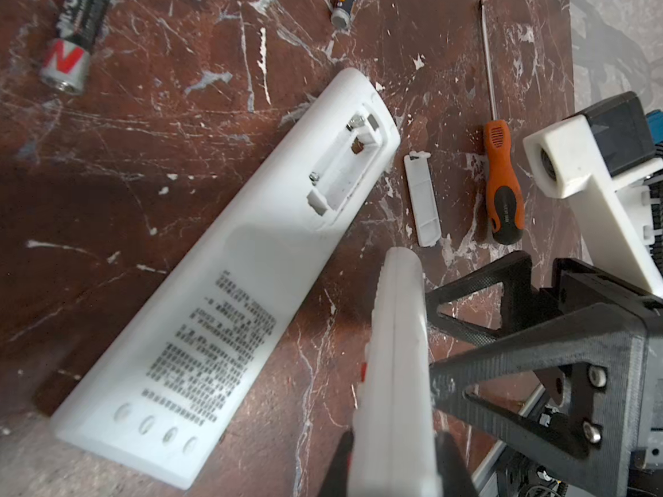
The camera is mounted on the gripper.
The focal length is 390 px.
> Give an estimate of the distance between the orange-handled screwdriver @ <501, 177> and the point at <568, 421>. No need to be exact. Answer in a sentence.
The orange-handled screwdriver @ <501, 177> and the point at <568, 421> sit about 0.21m from each other.
> I want to know how far the orange-handled screwdriver @ <501, 177> is from the camera. No need to be exact. Answer in a sentence.
By my estimate, the orange-handled screwdriver @ <501, 177> is 0.31m from the camera.
> For the point at <292, 416> and the point at <167, 439>, how much farther from the camera is the first? No need to be exact. Answer in a sentence.
Relative to the point at <167, 439>, the point at <292, 416> is further back by 0.05m.
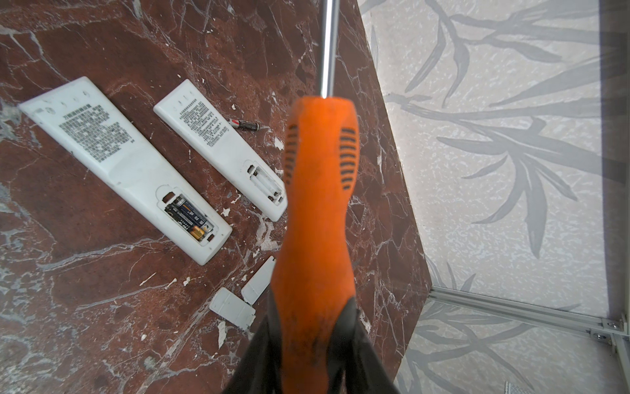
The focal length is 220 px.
> Give an estimate of the distance between the screwdriver @ <317, 190> and the point at <512, 248>. No need to be exact. Answer in a sentence.
The screwdriver @ <317, 190> and the point at <512, 248> sit about 0.73m from each other.
> I want to know how far the point at <204, 279> is from the camera. No need to be exact. Answer in a sentence.
By my estimate, the point at <204, 279> is 0.25m from the camera.
> For the point at <512, 248> and the point at <333, 265>, how much farther from the camera is the first? No need to be exact. Answer in a sentence.
Relative to the point at <333, 265>, the point at <512, 248> is further back by 0.50m.
